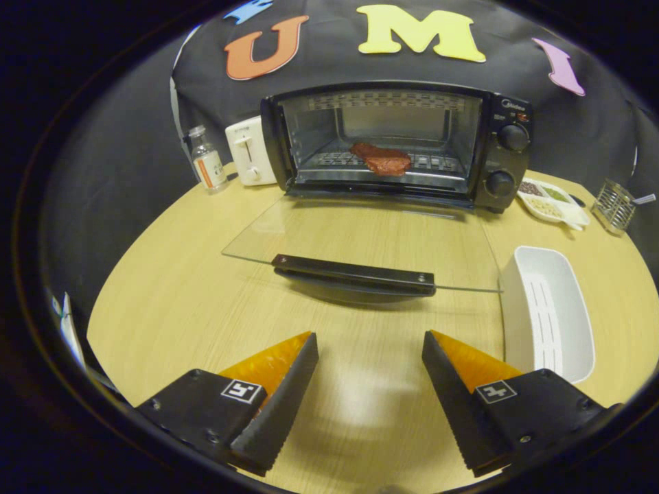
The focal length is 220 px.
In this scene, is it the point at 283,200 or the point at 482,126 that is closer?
the point at 482,126

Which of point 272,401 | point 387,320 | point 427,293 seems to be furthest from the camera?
point 387,320

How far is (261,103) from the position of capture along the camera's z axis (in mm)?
237

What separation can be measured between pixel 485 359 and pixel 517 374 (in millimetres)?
24

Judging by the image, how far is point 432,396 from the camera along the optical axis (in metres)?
0.108

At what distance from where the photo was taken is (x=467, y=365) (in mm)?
81

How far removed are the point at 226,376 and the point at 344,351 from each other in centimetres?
10.1

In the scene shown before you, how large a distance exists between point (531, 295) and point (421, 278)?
132 mm

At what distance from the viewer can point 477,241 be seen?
0.227 m

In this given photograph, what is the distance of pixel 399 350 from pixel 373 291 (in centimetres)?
5.9

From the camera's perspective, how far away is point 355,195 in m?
0.305

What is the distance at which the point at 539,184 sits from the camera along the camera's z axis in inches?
10.96

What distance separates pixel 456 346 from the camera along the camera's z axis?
10.3cm

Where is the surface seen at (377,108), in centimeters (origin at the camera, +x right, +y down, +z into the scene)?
(8.4, -34.9, 38.1)

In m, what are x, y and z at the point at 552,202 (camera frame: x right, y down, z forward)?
(0.392, -0.101, 0.234)

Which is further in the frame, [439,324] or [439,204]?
[439,204]

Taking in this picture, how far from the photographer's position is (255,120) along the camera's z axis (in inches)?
12.68

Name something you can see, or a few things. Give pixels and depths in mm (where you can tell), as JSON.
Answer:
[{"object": "divided snack dish", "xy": [551, 200], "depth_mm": 236}, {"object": "wire holder", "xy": [613, 206]}, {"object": "white rectangular tray", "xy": [548, 312], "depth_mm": 120}, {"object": "small bottle", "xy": [209, 161], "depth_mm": 420}, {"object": "black toaster oven", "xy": [504, 147], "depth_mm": 169}, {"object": "black handle", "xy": [353, 272], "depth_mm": 165}]
